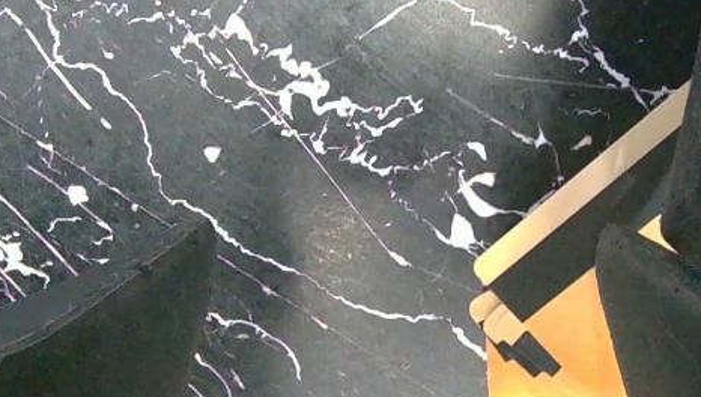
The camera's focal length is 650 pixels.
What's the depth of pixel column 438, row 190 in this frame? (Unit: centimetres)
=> Looks like 17.5 centimetres.
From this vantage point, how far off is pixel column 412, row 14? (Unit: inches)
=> Its depth is about 6.3 inches.
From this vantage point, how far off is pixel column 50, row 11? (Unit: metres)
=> Roughly 0.189 metres from the viewpoint.
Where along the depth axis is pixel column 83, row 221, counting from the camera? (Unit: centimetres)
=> About 21.1 centimetres.
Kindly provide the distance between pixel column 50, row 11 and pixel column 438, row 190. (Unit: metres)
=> Close to 0.121 metres.
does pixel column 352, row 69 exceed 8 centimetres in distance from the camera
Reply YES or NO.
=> YES
